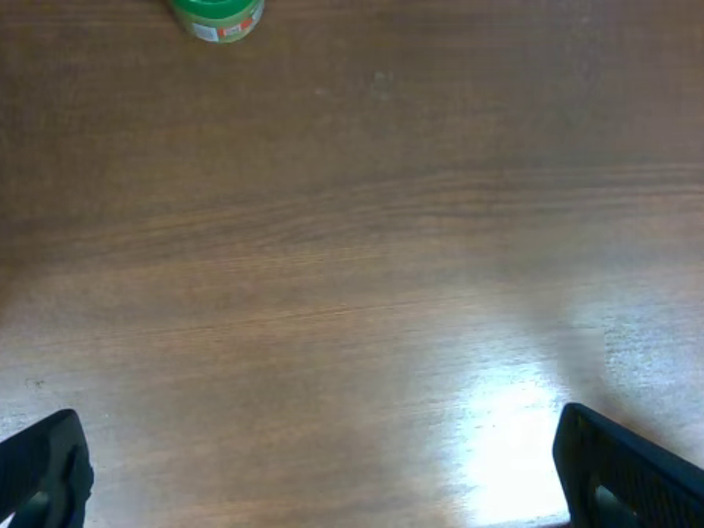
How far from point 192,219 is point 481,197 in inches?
9.35

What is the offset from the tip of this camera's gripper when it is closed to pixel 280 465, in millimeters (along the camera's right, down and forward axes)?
(-56, 142, 316)

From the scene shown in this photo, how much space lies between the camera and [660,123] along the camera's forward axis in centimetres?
42.8

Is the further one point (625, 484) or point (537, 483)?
point (537, 483)

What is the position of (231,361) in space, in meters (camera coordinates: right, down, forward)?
(-0.100, 0.080, 0.388)

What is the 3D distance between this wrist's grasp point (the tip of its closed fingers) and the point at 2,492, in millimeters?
54

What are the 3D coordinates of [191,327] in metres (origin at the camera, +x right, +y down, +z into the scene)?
(-0.130, 0.051, 0.378)

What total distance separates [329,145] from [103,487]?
338 mm

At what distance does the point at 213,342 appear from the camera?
38.3 centimetres

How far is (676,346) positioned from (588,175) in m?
0.193

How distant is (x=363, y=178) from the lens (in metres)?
0.385

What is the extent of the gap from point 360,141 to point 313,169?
4.4cm

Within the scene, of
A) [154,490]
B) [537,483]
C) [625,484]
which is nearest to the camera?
[625,484]

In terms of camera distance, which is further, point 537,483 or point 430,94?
point 537,483

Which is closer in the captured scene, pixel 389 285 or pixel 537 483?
pixel 389 285

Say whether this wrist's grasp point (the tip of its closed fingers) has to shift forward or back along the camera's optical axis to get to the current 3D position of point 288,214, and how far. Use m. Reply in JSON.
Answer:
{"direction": "forward", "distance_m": 0.284}

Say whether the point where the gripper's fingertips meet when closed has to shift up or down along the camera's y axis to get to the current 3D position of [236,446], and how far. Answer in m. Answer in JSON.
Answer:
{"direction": "down", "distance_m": 0.122}

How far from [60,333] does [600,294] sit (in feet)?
1.516

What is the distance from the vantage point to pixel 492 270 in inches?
16.52

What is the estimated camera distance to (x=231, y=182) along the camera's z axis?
1.203 ft

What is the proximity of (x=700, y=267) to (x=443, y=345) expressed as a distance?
256 millimetres

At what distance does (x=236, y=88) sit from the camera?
0.357 metres

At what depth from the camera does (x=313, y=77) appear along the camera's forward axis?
0.366m

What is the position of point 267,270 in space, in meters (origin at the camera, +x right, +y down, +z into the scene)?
(-0.069, 0.005, 0.383)

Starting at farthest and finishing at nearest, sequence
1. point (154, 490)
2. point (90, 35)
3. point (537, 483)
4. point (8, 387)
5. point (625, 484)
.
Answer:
point (537, 483), point (154, 490), point (8, 387), point (90, 35), point (625, 484)

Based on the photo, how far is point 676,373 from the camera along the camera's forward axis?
47.3 centimetres

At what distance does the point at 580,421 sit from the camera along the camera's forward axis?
0.090 metres
